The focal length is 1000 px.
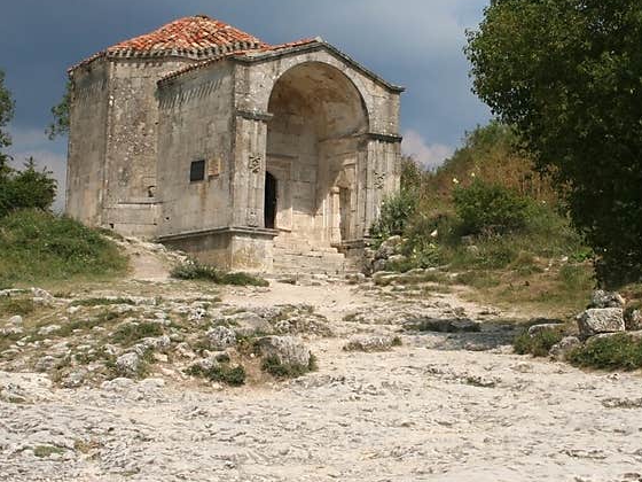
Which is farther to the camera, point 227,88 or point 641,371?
point 227,88

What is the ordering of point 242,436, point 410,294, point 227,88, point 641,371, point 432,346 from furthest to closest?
point 227,88
point 410,294
point 432,346
point 641,371
point 242,436

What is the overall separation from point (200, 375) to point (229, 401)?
2.76ft

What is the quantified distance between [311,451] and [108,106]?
61.5 feet

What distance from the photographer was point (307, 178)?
25.7 metres

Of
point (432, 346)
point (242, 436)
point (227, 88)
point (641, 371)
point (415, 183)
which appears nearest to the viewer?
point (242, 436)

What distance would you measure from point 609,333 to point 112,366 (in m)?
5.22

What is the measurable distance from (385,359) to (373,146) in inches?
536

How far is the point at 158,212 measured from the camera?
24.1 meters

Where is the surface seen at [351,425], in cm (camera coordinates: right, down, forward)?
(24, 148, 798)

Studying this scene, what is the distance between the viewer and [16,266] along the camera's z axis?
1812 centimetres

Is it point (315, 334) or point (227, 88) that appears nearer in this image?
point (315, 334)

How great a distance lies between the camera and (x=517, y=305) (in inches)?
663

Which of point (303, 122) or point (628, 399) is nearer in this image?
point (628, 399)

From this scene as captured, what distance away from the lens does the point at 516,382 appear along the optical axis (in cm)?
963

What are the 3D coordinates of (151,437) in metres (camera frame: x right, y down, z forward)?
(-1.25, 1.46, 7.46)

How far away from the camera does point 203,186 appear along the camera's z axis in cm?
2285

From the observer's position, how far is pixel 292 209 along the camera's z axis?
25.4m

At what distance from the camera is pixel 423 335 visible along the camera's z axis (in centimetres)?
1324

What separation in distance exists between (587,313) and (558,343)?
1.52 ft

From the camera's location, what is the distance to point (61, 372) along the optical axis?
32.1ft

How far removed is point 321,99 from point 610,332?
1564cm

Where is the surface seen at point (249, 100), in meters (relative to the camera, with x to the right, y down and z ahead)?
(-1.59, -3.12, 22.35)
